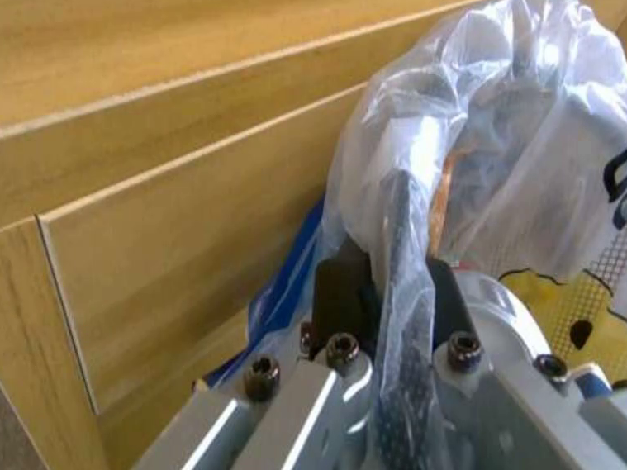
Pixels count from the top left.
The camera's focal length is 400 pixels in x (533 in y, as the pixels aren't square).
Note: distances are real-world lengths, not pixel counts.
A straight line from pixel (222, 408) to pixel (342, 98) would be 5.0 in long.
A straight line from pixel (324, 435) to pixel (434, 390) would be 1.3 in long.
A straight line from pixel (554, 139) to pixel (458, 76) would be 3.3 in long.
